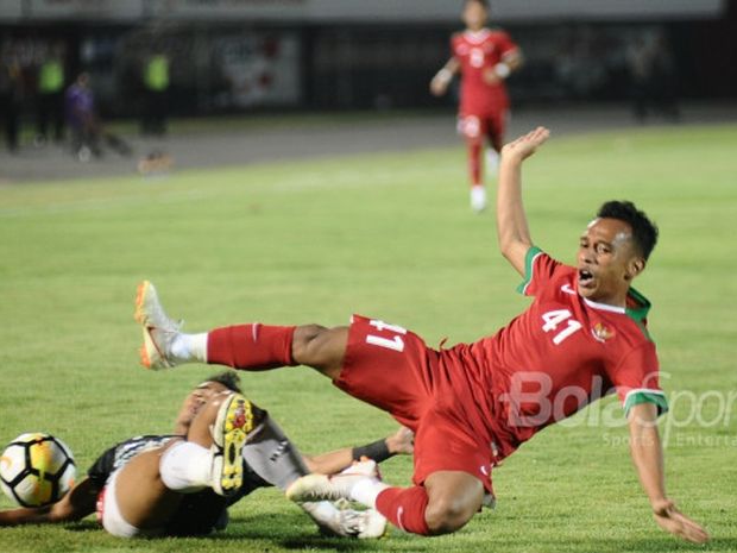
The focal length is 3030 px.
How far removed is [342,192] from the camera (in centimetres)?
5188

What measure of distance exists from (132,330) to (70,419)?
681 cm

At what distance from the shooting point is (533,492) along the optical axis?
16217mm

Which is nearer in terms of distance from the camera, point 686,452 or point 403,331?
point 403,331

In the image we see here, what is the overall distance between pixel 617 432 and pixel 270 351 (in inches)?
238

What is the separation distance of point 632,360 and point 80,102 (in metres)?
56.3

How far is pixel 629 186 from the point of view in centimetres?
5246

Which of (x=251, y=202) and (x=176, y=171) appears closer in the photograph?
(x=251, y=202)

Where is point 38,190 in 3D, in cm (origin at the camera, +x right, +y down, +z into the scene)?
(-579, -150, 5326)

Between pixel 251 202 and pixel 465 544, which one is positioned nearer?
pixel 465 544

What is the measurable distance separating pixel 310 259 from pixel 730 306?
24.7 ft

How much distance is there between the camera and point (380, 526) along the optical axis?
13211 mm

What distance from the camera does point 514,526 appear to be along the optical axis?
14.8m

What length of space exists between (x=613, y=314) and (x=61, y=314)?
14268mm

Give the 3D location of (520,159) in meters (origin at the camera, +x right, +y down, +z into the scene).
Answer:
(0.78, -0.60, 15.66)

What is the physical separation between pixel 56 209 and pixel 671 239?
11.4 m

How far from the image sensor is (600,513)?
1538 cm

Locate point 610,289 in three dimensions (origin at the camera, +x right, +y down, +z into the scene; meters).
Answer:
(1.10, 0.06, 13.74)

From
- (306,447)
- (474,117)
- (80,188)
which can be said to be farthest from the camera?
(80,188)

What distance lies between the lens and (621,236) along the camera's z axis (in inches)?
545

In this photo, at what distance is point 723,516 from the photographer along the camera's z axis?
49.8 feet

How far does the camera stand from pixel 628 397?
516 inches

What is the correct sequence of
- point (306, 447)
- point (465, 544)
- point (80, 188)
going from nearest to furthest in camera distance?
1. point (465, 544)
2. point (306, 447)
3. point (80, 188)
